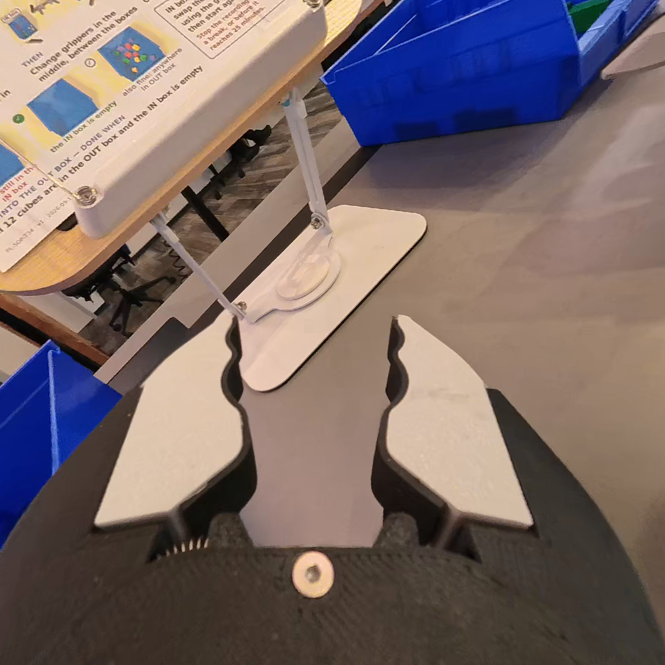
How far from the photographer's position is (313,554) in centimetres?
5.0

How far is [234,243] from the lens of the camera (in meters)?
0.527

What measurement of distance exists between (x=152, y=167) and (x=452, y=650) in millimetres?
234

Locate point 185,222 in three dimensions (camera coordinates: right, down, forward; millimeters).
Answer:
(-1796, -1304, 3935)

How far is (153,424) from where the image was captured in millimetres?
75

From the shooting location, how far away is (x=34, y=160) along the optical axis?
19.3cm

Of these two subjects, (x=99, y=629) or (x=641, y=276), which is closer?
(x=99, y=629)

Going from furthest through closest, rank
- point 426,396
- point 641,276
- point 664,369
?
point 641,276
point 664,369
point 426,396

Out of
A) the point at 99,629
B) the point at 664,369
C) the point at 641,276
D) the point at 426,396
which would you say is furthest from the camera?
the point at 641,276

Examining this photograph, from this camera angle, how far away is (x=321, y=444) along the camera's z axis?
0.222 meters

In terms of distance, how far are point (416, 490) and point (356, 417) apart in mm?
161

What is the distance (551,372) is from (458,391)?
127 mm

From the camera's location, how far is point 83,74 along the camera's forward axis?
0.209m

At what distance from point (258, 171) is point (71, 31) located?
3972 mm

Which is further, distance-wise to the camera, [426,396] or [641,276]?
[641,276]

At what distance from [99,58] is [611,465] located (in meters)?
0.365

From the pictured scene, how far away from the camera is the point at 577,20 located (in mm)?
390

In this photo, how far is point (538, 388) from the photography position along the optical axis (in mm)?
182

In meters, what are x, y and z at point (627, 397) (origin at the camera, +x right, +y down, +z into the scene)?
(0.137, 0.031, 0.162)

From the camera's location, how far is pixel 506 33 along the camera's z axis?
0.285m

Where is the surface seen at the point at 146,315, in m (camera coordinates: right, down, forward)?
(-1.592, -0.138, 2.724)

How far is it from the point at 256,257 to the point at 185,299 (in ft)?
0.436
